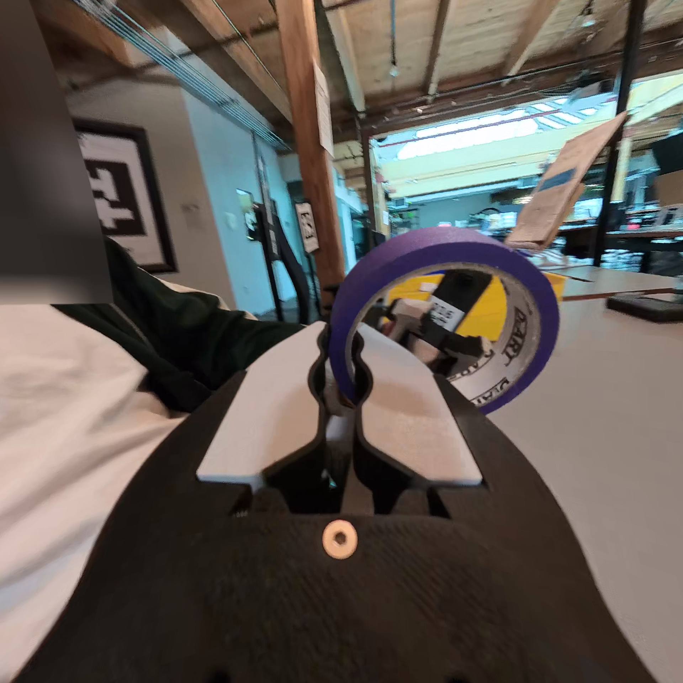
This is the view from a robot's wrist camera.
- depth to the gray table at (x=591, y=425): 0.282 meters
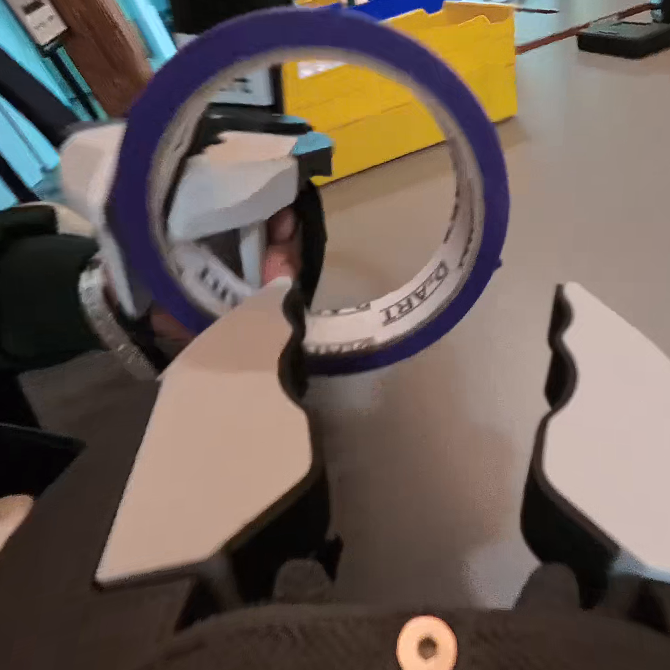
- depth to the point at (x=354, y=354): 0.149 meters
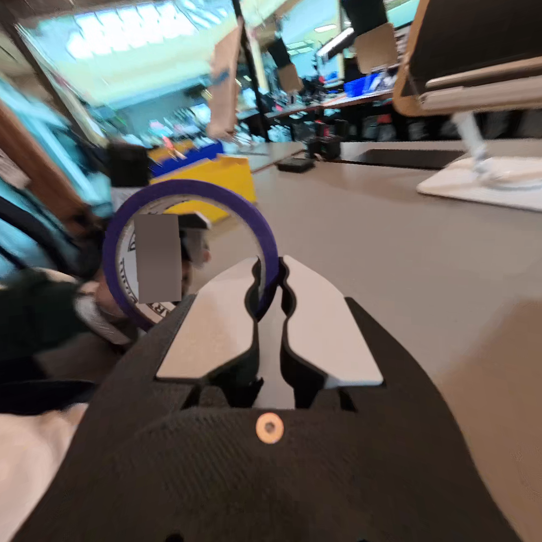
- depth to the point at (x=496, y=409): 0.152 meters
